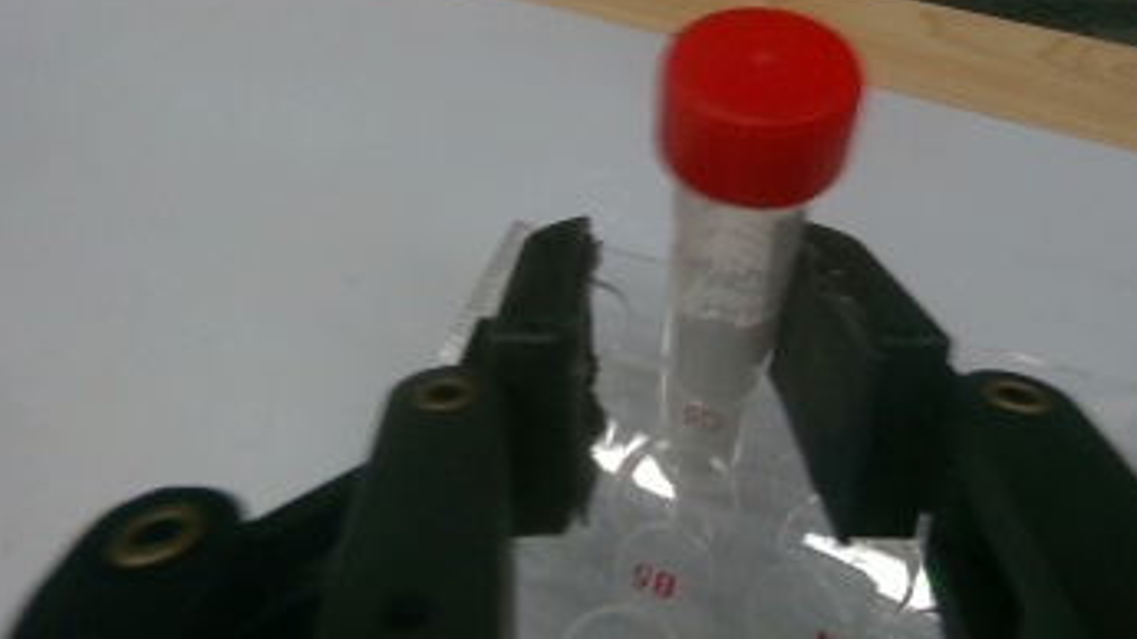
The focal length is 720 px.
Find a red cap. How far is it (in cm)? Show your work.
Position in the image: (759, 83)
Edge pixels: (660, 108), (855, 108)
Size in the image = 855 - 660 = 195 px
True size ≈ 1.9 cm
Depth = focal length × true size / size in the image = 720 × 1.9 / 195 = 7.0 cm
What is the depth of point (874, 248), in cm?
21.6
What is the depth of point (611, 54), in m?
0.28
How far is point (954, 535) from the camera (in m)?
0.07
